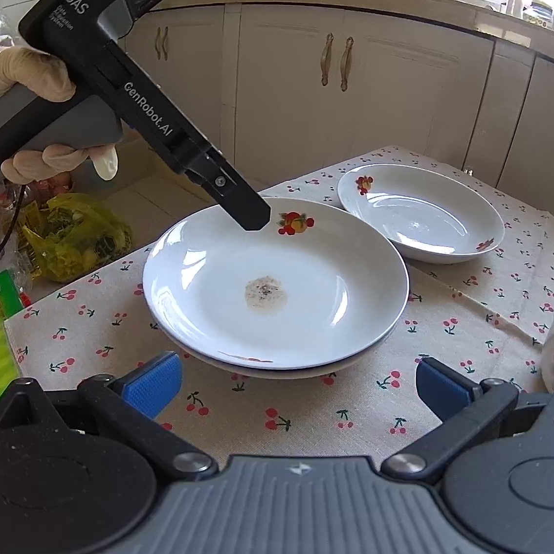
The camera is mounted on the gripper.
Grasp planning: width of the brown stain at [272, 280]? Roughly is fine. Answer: 3 cm
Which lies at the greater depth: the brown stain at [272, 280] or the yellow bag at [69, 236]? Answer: The yellow bag
